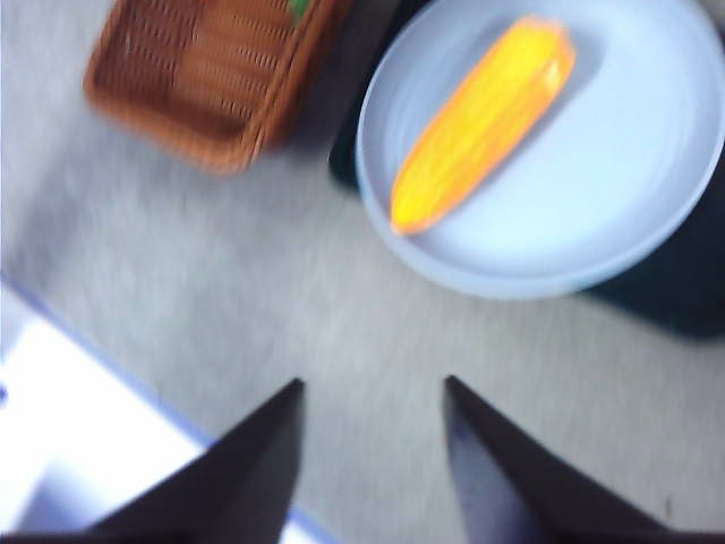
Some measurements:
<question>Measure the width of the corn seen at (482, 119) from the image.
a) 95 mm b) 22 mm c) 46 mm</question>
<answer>c</answer>
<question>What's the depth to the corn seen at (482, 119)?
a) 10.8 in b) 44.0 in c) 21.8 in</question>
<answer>a</answer>
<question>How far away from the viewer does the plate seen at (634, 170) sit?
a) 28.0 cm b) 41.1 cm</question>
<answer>a</answer>
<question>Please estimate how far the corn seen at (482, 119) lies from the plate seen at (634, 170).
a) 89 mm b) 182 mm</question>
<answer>a</answer>
